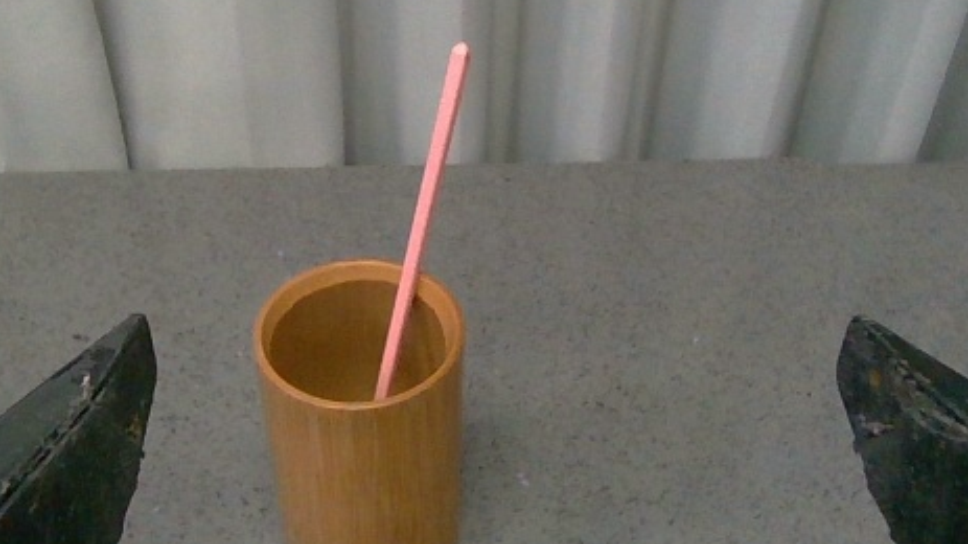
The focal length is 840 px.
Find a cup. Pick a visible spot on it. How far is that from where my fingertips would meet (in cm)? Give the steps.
Where the fingertips would meet: pixel (478, 337), depth ≈ 10.0 cm
Cup: pixel (366, 469), depth ≈ 29.9 cm
Forward = object depth − fingertip depth = 29.9 − 10.0 = 19.9 cm
Right of the fingertips ≈ -2.4 cm
Down from the fingertips ≈ 9.3 cm
Total distance = √(forward² + right² + down²) = √(19.9² + (-2.4)² + 9.3²) = 22.1 cm
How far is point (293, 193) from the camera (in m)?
0.62
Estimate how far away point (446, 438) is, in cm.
31.4
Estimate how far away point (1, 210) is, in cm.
60.1
